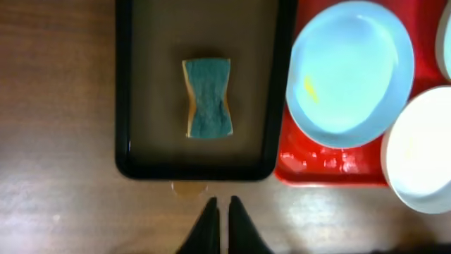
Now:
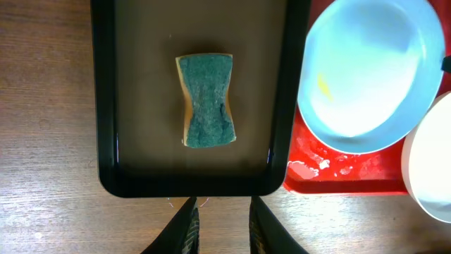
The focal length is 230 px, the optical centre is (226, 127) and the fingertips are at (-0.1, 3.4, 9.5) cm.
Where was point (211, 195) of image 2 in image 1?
[210, 182]
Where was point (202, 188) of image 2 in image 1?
[202, 175]
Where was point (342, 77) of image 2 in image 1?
[326, 80]
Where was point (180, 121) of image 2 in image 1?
[184, 116]
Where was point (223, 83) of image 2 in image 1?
[222, 83]
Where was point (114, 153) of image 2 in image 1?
[127, 143]
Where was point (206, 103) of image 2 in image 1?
[208, 100]
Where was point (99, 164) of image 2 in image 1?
[115, 152]
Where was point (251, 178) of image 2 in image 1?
[245, 168]
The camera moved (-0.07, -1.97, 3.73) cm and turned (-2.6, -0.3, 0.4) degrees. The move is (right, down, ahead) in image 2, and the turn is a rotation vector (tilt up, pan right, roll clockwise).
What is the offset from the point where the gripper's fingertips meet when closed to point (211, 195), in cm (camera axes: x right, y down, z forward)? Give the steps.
Match in image 1: (210, 182)
Lens distortion: small
Without the rotation = (210, 182) rotated by (2.6, 0.3, -0.4) degrees = (212, 171)
Shift in y = 171 - 195 = -24 px
Pixels from centre = 171 - 127 = 44 px
Depth = (focal length * move down - pixels from centre * move ahead) / shift = (230 * (-1.97) - 44 * 3.73) / (-24) = (-453.1 - 164.12) / (-24) = -617.22 / (-24) = 25.7 cm
Right of the camera = (x - centre x) * depth / focal length = (211 - 226) * 25.7 / 230 = -1.7 cm
Down from the camera = (y - centre y) * depth / focal length = (195 - 127) * 25.7 / 230 = 7.6 cm
From the fingertips = (right, down, depth) - fingertips = (-1.7, 7.6, 25.7) - (-0.1, 3.4, 9.5) = (-1.6, 4.2, 16.2) cm
Between the fingers? no
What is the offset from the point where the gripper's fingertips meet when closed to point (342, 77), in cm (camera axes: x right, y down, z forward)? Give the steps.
Match in image 1: (326, 80)
Lens distortion: small
Without the rotation = (326, 80) rotated by (2.6, 0.3, -0.4) degrees = (328, 68)
Shift in x = 328 - 342 = -14 px
Pixels from centre = 328 - 226 = 102 px
Depth = (focal length * move right - pixels from centre * move ahead) / shift = (230 * (-0.07) - 102 * 3.73) / (-14) = (-16.1 - 380.46) / (-14) = -396.56 / (-14) = 28.3 cm
Right of the camera: about 14.3 cm
Down from the camera: about -6.3 cm
From the fingertips = (right, down, depth) - fingertips = (14.3, -6.3, 28.3) - (-0.1, 3.4, 9.5) = (14.4, -9.7, 18.8) cm
Between the fingers? no
